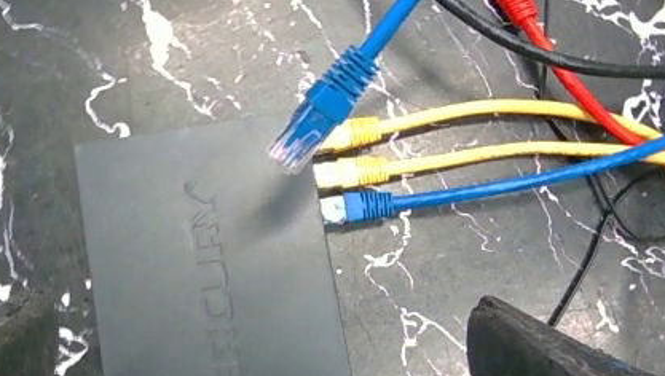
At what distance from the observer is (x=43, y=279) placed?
295mm

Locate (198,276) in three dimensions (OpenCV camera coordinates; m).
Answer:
(-0.055, 0.037, 0.279)

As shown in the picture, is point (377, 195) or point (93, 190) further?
point (377, 195)

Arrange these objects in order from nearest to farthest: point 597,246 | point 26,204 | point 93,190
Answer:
point 93,190, point 26,204, point 597,246

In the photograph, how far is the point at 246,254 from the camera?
0.284 m

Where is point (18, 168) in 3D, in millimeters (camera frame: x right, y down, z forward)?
(-143, -9, 303)

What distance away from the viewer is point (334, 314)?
284 mm

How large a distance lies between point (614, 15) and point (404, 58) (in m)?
0.108

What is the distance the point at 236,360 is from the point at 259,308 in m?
0.023

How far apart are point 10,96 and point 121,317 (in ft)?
0.393

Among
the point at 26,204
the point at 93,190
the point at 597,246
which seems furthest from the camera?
the point at 597,246

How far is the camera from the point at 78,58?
1.036 feet

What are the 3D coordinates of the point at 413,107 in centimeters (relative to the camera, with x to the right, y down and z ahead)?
(3.7, -3.7, 33.2)

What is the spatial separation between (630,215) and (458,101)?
0.097 m

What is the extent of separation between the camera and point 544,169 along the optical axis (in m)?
0.335

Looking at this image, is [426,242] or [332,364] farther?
[426,242]

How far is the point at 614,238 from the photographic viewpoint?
0.333 m

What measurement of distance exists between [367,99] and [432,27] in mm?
49

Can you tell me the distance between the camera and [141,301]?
274mm

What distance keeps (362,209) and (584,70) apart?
0.110 m

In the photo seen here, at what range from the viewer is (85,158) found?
282 millimetres

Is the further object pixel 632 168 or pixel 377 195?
pixel 632 168

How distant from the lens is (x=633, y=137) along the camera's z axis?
0.327 metres
